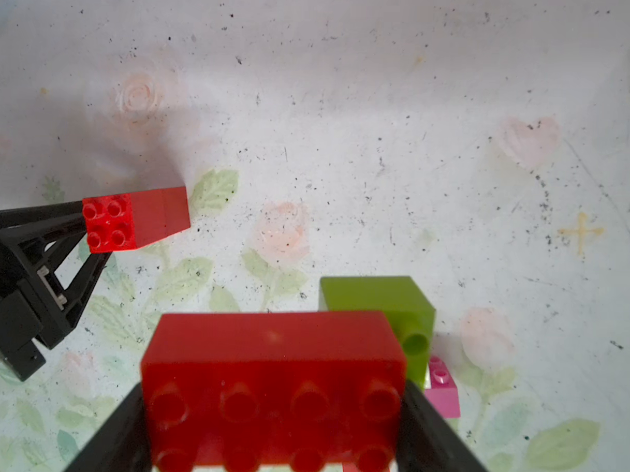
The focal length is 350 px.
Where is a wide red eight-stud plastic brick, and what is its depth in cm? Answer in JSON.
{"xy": [265, 387], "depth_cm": 8.3}
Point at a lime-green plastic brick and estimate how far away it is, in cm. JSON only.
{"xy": [393, 294], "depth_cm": 11.4}
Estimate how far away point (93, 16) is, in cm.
28.1
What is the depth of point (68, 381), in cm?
31.6
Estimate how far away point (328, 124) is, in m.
0.253
